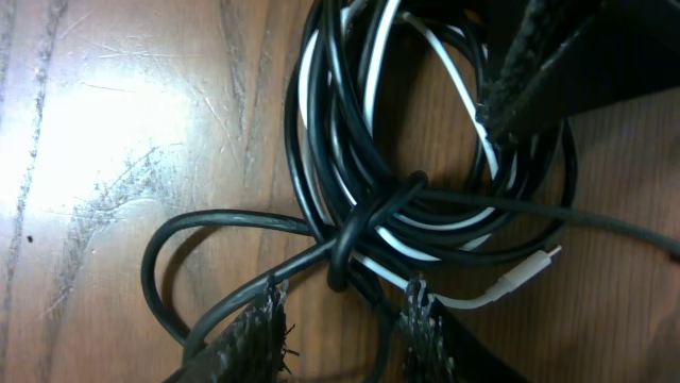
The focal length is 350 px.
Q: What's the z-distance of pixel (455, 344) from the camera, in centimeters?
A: 6.6cm
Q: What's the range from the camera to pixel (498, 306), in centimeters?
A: 14.8cm
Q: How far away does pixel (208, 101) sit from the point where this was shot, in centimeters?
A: 13.2cm
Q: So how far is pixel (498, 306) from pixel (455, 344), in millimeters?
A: 97mm
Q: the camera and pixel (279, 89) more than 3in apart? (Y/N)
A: Y
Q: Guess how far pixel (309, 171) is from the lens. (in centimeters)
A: 12.9cm
